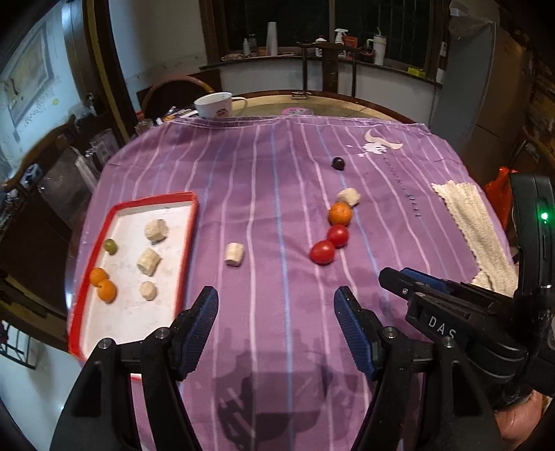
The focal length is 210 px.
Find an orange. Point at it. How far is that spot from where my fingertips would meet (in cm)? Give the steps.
Where the fingertips would meet: pixel (276, 289), depth ≈ 13.1 cm
Orange: pixel (340, 213), depth ≈ 30.1 cm
Forward = object depth − fingertip depth = 30.1 − 13.1 = 17.0 cm
Right of the fingertips ≈ 9.3 cm
Down from the fingertips ≈ -6.3 cm
Distance = √(forward² + right² + down²) = √(17.0² + 9.3² + (-6.3)²) = 20.4 cm
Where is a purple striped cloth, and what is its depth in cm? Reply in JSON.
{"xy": [276, 379], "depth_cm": 19.6}
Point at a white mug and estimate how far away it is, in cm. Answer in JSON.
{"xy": [216, 104], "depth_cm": 45.0}
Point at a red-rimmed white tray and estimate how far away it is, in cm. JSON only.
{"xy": [126, 320], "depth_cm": 23.3}
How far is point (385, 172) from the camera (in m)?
0.38
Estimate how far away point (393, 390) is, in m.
0.04
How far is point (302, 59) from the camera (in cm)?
107.8
